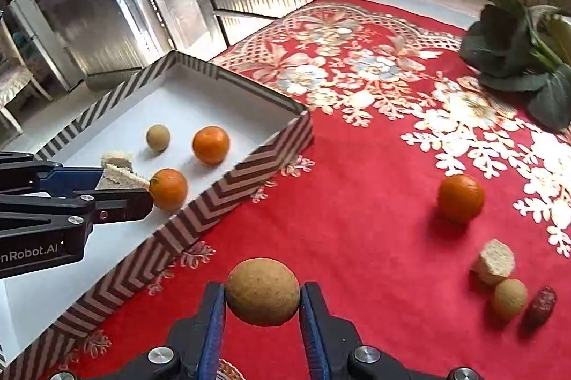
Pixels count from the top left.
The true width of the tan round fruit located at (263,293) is 3cm.
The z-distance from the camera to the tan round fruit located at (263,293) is 11cm.
